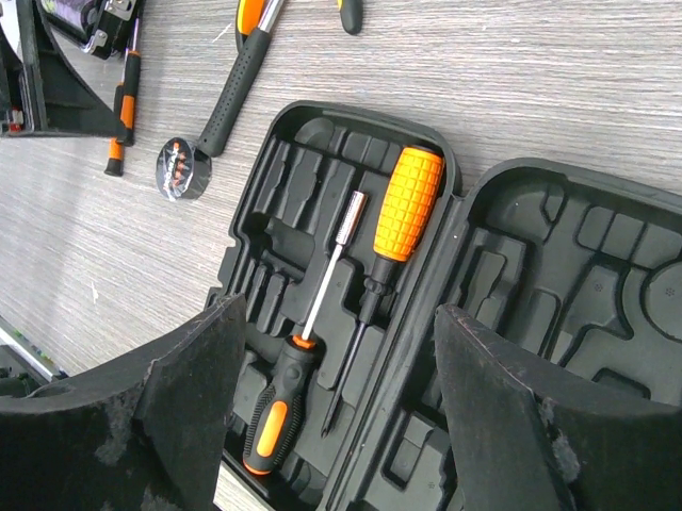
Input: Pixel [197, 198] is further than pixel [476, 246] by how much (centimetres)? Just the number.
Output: 16.7
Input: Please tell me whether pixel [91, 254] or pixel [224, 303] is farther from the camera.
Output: pixel [91, 254]
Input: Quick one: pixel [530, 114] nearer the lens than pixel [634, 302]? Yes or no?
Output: no
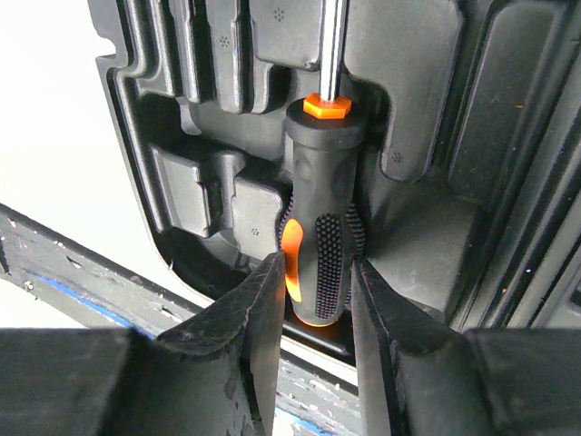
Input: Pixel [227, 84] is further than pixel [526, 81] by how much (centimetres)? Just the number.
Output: 4.1
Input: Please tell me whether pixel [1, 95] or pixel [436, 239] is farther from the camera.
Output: pixel [1, 95]
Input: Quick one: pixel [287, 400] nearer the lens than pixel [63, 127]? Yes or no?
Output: no
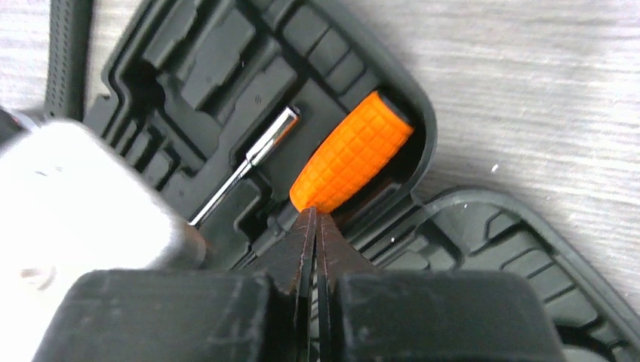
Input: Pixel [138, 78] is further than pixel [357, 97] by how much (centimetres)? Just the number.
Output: 2.7
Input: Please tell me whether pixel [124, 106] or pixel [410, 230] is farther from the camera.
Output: pixel [124, 106]
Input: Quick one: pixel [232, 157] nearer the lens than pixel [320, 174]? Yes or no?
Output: no
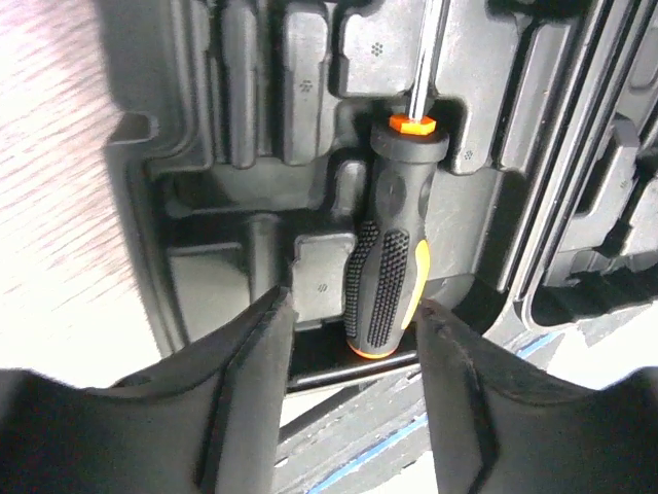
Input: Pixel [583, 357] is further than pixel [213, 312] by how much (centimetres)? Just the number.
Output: 16.5
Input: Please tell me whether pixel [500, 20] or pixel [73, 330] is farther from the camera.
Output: pixel [73, 330]
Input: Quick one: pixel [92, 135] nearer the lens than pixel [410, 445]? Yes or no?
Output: yes
